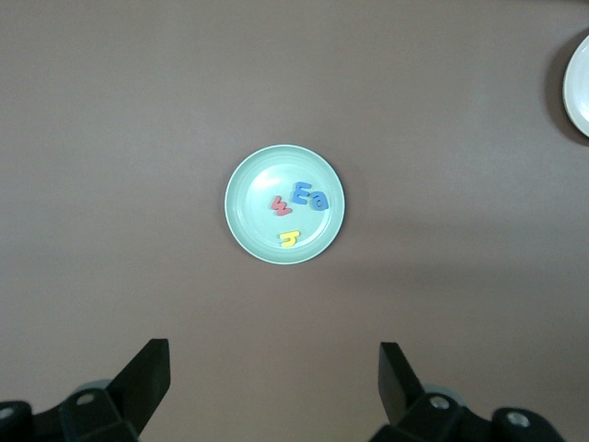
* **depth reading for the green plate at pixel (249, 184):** 0.610 metres
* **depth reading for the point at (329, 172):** 0.592 metres
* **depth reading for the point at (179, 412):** 0.673 metres
